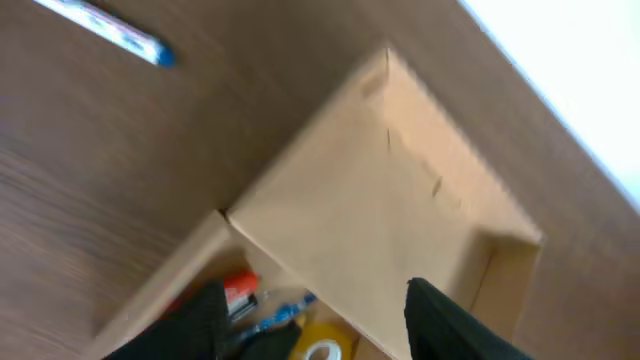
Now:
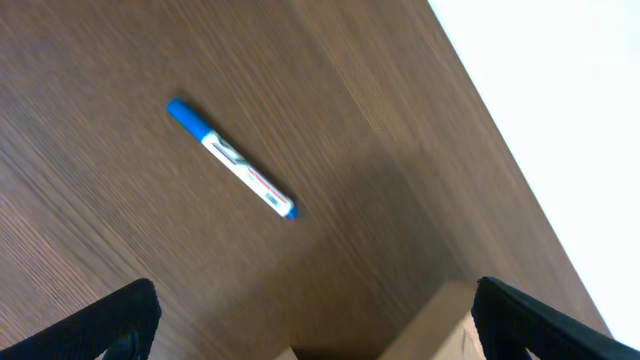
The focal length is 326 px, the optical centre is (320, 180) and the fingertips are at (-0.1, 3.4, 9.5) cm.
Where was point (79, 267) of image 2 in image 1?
out of view
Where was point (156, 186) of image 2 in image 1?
out of view
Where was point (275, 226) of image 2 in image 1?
[149, 75]
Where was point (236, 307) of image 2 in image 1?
[136, 176]
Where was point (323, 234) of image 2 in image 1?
[216, 80]
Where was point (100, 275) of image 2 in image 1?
out of view
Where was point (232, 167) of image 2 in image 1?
[64, 11]
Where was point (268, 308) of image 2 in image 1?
[174, 170]
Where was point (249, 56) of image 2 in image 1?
out of view
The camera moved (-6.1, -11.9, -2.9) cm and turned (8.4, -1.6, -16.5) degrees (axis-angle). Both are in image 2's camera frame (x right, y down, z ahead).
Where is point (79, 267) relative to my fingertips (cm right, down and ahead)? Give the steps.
Match in image 1: out of view, so can't triangulate
Depth by eye ≈ 24.7 cm
Right of the camera ≈ -18.5 cm
Down from the camera ≈ 6.7 cm
From the fingertips = (right, down, depth) - fingertips = (-18.5, 6.7, 24.7) - (-0.1, 3.4, 9.5) = (-18.4, 3.3, 15.2) cm
Would the fingertips close on that exact spot? no
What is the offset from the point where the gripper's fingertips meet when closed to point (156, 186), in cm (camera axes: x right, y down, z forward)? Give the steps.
Match in image 1: out of view, so can't triangulate
Depth by eye ≈ 26.7 cm
Right of the camera ≈ -13.6 cm
Down from the camera ≈ 0.5 cm
From the fingertips = (right, down, depth) - fingertips = (-13.6, 0.5, 26.7) - (-0.1, 3.4, 9.5) = (-13.5, -2.9, 17.2) cm
Would the fingertips close on that exact spot? no
